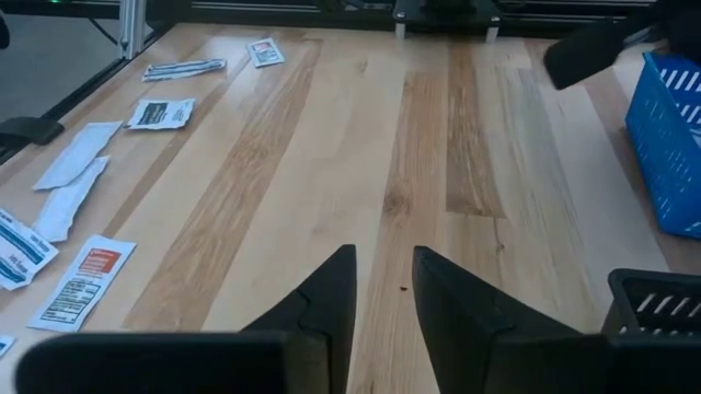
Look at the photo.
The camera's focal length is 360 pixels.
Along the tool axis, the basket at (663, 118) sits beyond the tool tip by 14.2 centimeters.
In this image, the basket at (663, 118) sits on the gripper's right.
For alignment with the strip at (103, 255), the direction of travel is left.
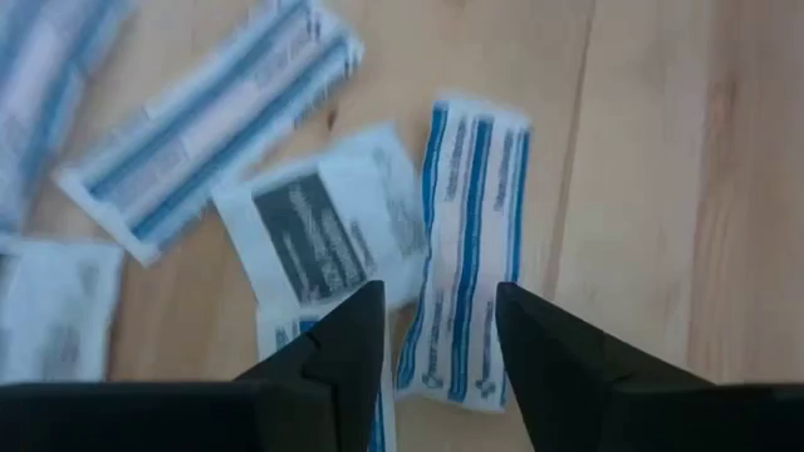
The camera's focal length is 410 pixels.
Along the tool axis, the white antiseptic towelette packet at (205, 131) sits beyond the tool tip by 2.4 centimeters.
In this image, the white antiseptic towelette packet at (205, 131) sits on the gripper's left.
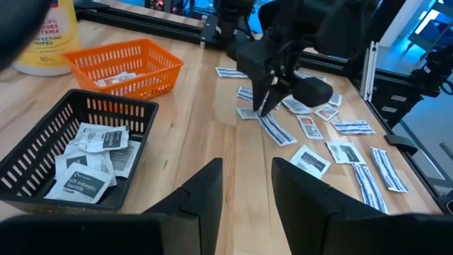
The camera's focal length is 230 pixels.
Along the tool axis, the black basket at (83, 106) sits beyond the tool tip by 19.7 centimeters.
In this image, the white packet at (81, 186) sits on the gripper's left.
